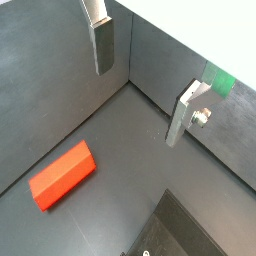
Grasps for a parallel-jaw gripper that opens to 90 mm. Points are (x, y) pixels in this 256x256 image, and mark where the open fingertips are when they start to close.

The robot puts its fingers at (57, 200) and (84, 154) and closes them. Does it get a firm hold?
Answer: No

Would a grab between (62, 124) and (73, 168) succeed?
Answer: No

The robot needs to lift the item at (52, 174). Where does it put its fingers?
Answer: [[67, 150], [82, 203]]

